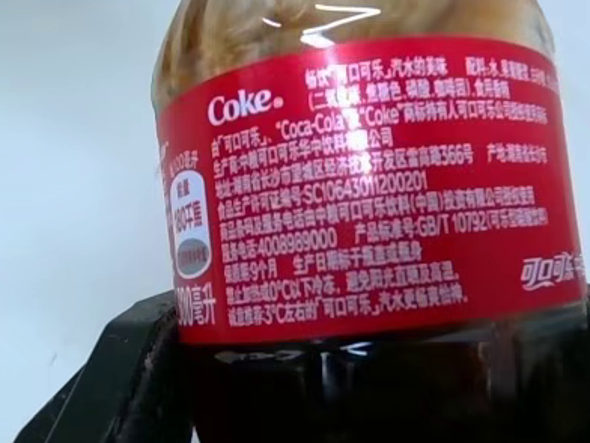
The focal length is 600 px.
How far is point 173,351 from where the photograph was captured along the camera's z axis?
0.078 metres

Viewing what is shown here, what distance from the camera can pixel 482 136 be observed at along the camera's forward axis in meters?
0.068

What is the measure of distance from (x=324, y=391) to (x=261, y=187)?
24 millimetres

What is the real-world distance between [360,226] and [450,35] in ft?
0.083

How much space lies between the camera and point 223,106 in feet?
0.229

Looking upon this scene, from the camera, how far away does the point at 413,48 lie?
68 mm

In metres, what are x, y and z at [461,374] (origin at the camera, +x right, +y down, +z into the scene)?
(0.018, 0.017, 0.063)

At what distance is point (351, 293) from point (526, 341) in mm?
20

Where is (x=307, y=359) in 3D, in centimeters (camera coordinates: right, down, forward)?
(0.1, 1.5, 6.4)

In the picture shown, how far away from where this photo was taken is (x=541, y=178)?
0.071 metres

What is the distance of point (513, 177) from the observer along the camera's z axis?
6.8cm

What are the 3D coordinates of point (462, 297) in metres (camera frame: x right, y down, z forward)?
(0.018, 0.008, 0.062)

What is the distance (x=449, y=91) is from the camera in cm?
6.8

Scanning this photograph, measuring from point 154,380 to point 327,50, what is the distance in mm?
44

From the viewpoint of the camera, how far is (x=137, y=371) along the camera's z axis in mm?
70

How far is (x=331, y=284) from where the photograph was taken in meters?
0.064
